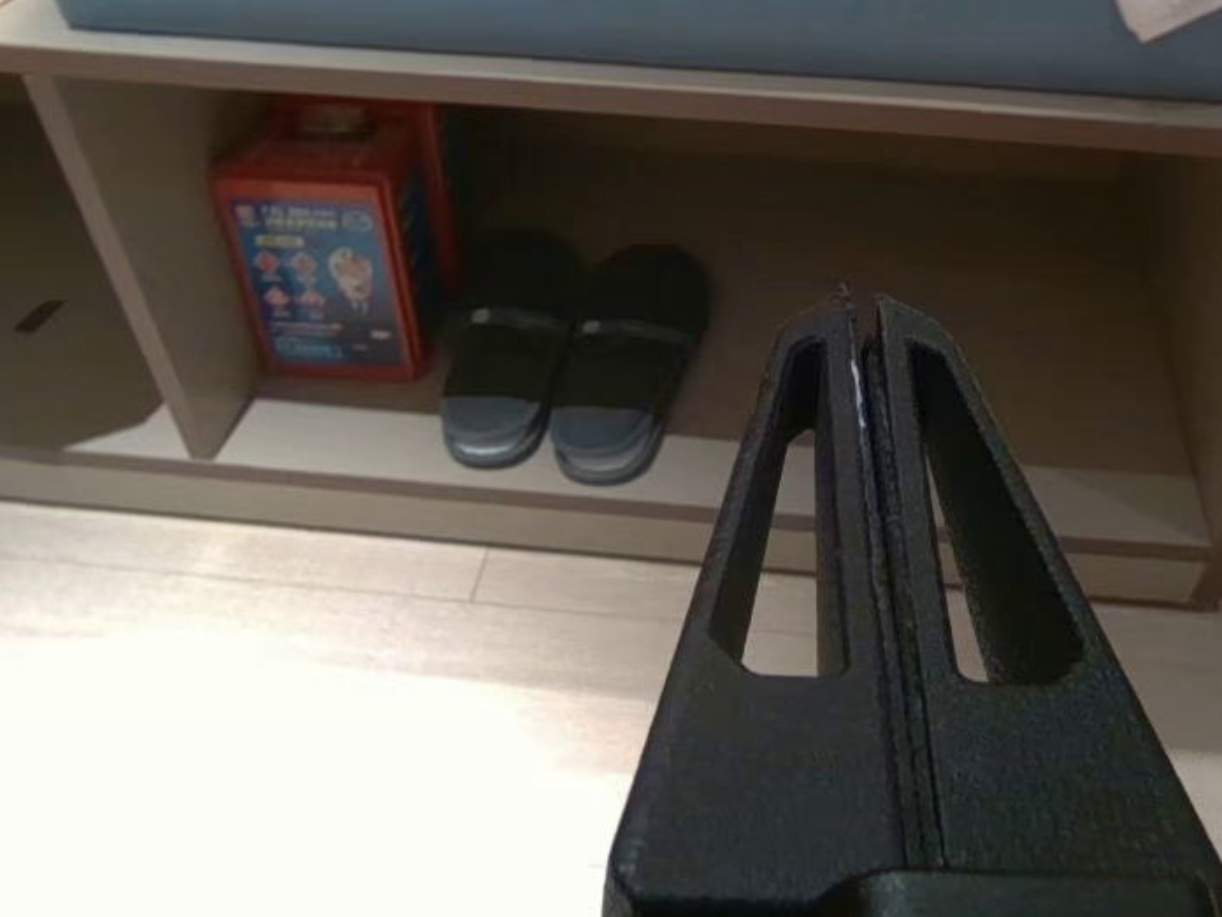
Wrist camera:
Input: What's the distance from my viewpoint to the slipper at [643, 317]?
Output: 98.8cm
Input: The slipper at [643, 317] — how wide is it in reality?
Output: 9.5cm
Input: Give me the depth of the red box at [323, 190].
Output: 85.2cm
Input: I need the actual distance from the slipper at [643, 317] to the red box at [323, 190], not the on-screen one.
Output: 27.6cm
